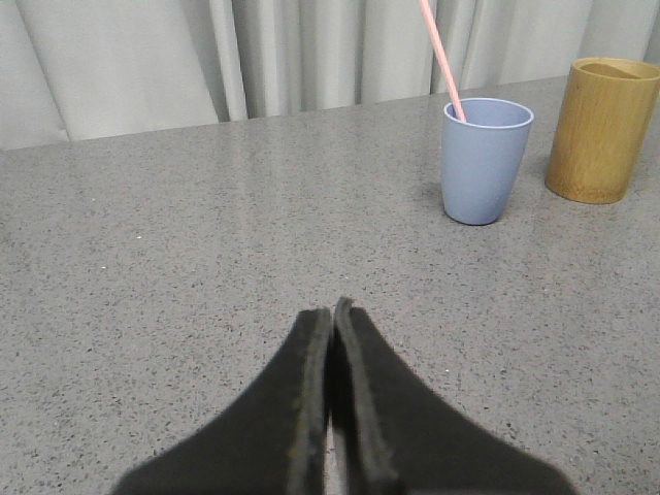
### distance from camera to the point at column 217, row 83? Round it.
Close to 73 cm.

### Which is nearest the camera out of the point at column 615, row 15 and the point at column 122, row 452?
The point at column 122, row 452 is closest.

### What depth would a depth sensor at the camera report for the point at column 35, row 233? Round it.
48 cm or so.

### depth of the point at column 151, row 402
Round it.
Approximately 32 cm.

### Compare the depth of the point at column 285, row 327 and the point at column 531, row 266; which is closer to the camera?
It looks like the point at column 285, row 327 is nearer.

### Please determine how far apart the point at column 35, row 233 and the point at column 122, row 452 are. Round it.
I get 28 cm.

